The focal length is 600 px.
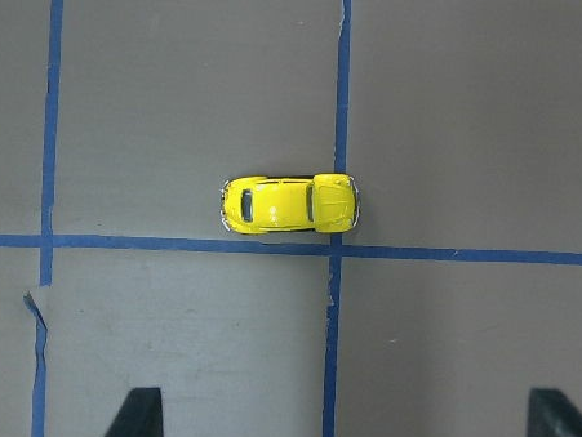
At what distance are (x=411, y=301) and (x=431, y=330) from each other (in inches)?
1.20

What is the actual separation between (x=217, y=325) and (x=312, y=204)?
5.30 inches

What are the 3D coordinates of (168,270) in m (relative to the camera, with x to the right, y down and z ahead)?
(-0.103, 0.043, 0.504)

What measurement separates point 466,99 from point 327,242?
0.555 ft

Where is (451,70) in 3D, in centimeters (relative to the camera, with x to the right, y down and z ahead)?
(13.5, -12.6, 49.8)

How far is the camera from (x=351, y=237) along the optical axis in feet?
1.658

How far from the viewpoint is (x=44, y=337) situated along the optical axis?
0.505 metres

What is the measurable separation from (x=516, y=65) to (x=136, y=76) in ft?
1.054

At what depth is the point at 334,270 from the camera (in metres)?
0.507

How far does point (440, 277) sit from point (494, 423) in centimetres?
13.2

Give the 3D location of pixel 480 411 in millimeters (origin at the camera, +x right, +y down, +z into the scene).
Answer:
(161, 164, 514)

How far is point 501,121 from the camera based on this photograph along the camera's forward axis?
0.501m

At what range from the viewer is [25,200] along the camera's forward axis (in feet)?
1.636

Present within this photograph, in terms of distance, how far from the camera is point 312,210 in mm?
466

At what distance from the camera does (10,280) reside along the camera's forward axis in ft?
1.647

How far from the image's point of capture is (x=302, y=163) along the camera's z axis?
1.647 ft

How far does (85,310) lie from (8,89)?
0.195 m

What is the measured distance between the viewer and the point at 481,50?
497 mm
